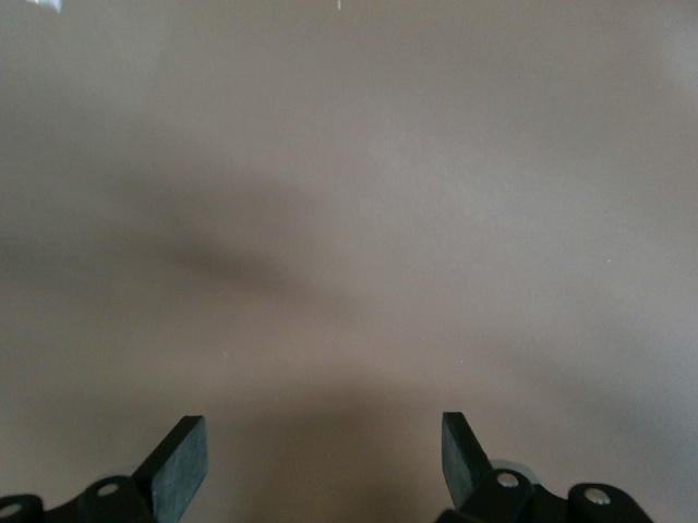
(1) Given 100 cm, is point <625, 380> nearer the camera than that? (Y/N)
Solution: Y
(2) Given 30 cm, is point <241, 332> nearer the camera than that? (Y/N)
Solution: N
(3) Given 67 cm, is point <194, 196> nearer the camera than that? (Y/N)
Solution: Y
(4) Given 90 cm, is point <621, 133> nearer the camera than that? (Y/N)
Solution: Y
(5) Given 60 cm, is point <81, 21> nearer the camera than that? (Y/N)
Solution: Y
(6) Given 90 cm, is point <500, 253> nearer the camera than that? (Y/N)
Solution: Y
